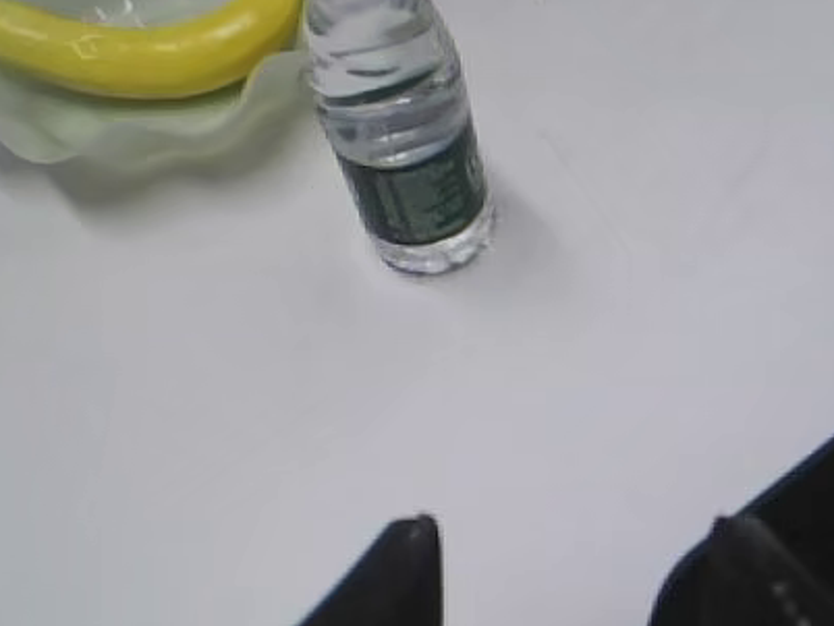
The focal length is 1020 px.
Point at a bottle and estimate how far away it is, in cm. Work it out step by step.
Location: (386, 73)
Edges: (315, 100), (460, 64)
Size in the image = √((460 - 315)² + (100 - 64)²) = 149 px
True size ≈ 5.6 cm
Distance = focal length · true size / size in the image = 1020 · 5.6 / 149 = 38.3 cm
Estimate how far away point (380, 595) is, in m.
0.096
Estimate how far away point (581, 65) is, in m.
0.525
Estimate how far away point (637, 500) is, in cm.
39.0
